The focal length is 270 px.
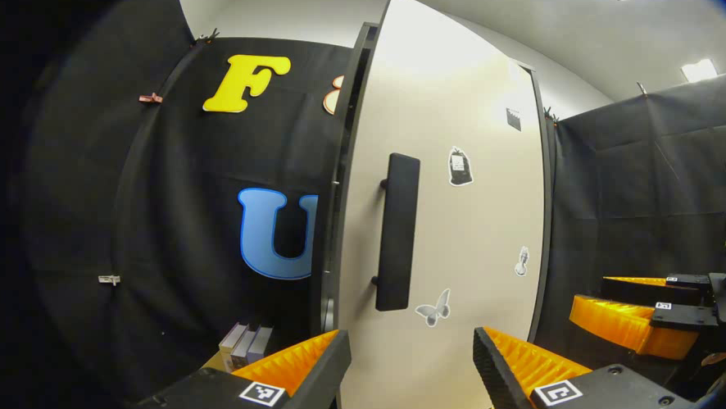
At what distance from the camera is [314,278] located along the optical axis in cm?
34.9

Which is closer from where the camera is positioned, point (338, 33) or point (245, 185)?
point (245, 185)

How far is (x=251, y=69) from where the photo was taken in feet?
2.88

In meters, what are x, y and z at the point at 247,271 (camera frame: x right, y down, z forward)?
(-0.370, 0.232, 0.747)

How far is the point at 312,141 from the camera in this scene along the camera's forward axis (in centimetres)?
88.5

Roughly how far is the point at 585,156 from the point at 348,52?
1327 millimetres

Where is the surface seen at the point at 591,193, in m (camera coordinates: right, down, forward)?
(1.092, -0.066, 0.914)

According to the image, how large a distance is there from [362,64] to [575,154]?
1.28 metres

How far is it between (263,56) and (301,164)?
617 mm

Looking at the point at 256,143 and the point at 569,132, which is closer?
the point at 256,143

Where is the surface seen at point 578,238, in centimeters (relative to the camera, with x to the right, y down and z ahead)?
(100.8, 18.7, 92.1)

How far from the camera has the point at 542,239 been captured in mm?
376

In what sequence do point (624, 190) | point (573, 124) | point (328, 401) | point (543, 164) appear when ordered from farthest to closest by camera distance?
point (573, 124) → point (624, 190) → point (543, 164) → point (328, 401)

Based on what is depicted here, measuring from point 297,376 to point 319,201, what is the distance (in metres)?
0.29

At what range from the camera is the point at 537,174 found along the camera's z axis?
385mm

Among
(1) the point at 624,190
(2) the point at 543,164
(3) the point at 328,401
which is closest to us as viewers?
(3) the point at 328,401

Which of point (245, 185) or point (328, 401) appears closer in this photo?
point (328, 401)

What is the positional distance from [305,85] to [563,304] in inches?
62.90

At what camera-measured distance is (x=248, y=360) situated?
0.40m

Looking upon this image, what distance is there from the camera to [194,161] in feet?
2.48

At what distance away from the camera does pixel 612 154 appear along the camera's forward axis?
0.80m

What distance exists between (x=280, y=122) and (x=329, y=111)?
191mm

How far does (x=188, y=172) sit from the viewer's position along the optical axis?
0.74m
